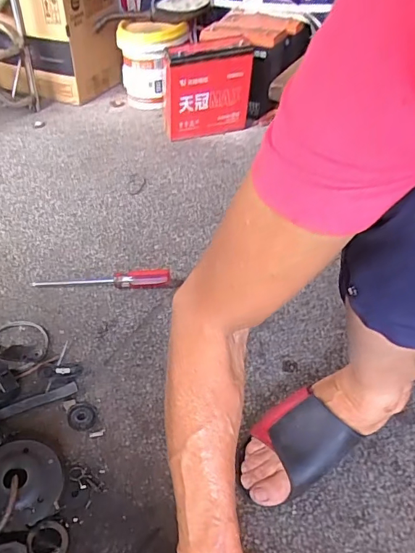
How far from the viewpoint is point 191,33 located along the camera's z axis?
1173 mm

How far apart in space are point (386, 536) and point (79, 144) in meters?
1.03

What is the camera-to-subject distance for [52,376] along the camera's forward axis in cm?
56.7

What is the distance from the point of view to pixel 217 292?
0.969ft

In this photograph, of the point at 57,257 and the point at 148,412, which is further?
the point at 57,257

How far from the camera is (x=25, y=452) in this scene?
1.488 feet

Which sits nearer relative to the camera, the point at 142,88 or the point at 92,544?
the point at 92,544

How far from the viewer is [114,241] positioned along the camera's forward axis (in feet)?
2.72

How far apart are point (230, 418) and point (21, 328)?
0.45 meters

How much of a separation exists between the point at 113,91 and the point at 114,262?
0.75 m

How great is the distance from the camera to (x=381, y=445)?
1.750 feet

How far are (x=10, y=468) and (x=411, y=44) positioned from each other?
478 millimetres

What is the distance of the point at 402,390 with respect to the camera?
0.45 metres

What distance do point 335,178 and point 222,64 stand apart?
3.042 ft

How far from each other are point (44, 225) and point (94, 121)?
45.9 cm

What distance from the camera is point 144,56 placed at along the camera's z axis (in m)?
1.18

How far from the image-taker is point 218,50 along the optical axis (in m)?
1.03

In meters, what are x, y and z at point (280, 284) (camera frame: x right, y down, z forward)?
(0.039, 0.007, 0.263)

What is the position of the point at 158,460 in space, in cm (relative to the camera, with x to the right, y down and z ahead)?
(-5.8, 22.3, 49.4)

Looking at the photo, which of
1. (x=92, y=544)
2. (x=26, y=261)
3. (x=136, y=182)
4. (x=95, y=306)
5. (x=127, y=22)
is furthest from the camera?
(x=127, y=22)

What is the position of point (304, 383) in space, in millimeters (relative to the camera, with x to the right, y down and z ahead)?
(125, 148, 601)

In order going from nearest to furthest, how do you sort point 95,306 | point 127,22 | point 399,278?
1. point 399,278
2. point 95,306
3. point 127,22
